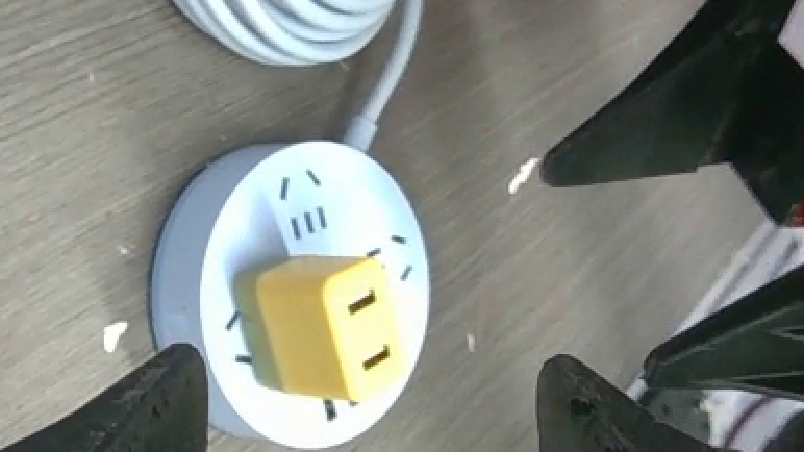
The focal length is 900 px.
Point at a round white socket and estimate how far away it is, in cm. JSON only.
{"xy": [288, 201], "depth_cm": 30.5}
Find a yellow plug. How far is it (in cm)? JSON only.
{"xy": [319, 311], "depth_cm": 26.1}
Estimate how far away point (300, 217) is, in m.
0.309
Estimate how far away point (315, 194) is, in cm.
31.4
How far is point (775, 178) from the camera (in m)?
0.311
